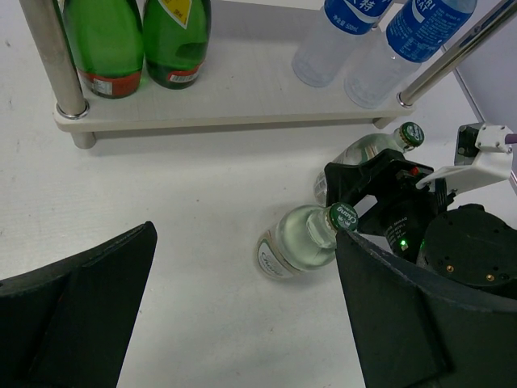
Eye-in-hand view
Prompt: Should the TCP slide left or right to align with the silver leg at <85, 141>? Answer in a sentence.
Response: To line up with the silver leg at <85, 141>, the gripper must shift left.

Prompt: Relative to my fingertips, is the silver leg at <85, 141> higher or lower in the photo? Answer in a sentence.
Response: In the photo, the silver leg at <85, 141> appears higher than the fingertips.

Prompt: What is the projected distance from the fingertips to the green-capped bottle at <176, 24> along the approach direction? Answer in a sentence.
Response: The along-axis distance from the fingertips to the green-capped bottle at <176, 24> works out to 225 millimetres.

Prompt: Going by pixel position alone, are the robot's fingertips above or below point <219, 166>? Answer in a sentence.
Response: In the picture, the robot's fingertips are below point <219, 166>.

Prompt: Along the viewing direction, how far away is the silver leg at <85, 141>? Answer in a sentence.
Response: The silver leg at <85, 141> appears at a camera distance of 366 millimetres.

